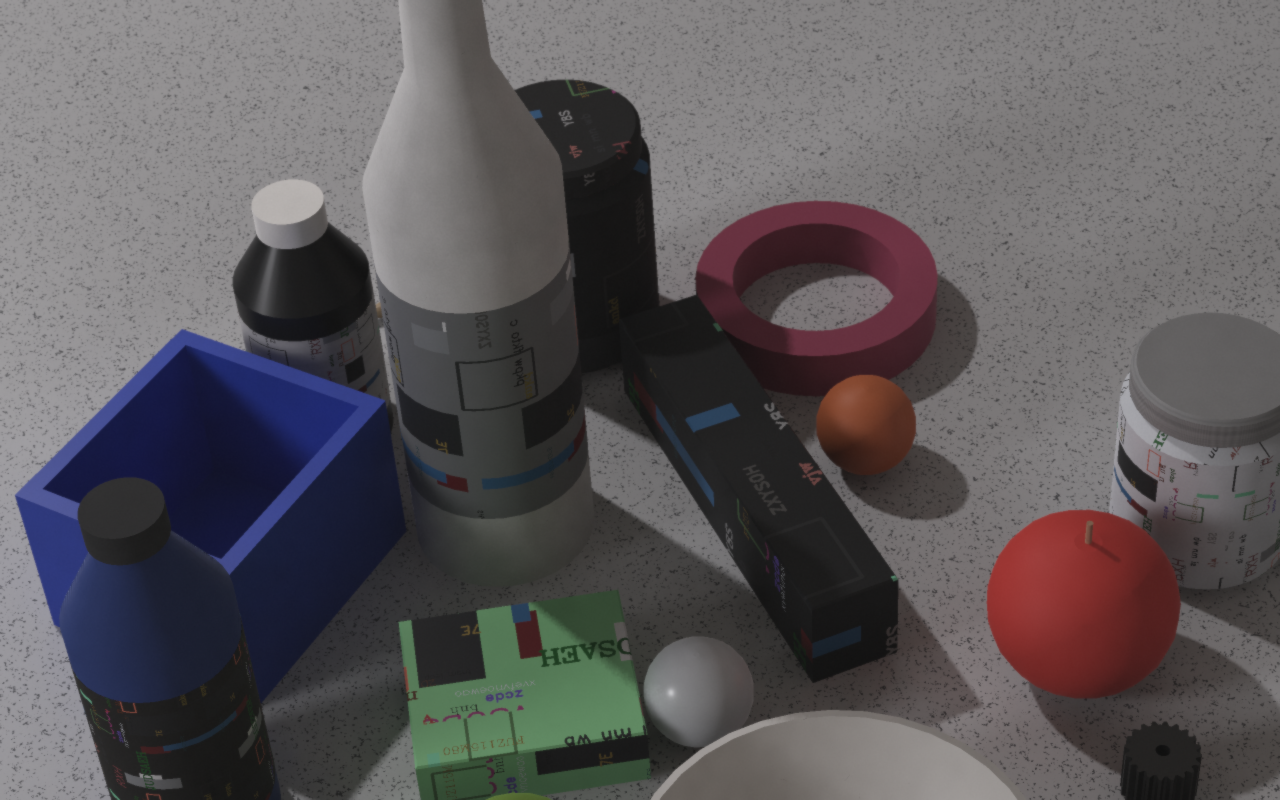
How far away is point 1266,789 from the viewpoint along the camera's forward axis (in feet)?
3.250

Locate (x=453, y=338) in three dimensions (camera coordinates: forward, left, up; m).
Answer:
(0.998, 0.071, 0.023)

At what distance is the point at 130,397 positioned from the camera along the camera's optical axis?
1076mm

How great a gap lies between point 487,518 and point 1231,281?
0.379 m

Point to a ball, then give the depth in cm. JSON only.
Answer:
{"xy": [698, 691], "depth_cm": 99.2}

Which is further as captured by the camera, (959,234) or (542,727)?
(959,234)

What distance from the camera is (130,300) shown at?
1.241m

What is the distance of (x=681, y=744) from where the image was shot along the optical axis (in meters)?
1.009

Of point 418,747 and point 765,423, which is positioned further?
point 765,423

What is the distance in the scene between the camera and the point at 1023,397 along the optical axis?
115.8 centimetres

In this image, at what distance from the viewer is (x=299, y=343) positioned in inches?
43.19

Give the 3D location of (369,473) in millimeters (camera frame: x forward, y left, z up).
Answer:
(1072, 111, -30)

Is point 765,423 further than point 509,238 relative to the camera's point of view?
Yes

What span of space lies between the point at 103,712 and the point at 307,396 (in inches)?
7.51

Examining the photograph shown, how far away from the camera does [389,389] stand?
1184 mm

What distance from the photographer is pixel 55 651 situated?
1077 millimetres

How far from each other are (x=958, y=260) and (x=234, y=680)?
44.4 cm

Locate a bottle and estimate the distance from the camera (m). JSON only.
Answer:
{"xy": [309, 293], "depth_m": 1.087}

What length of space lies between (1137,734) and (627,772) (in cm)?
19.4
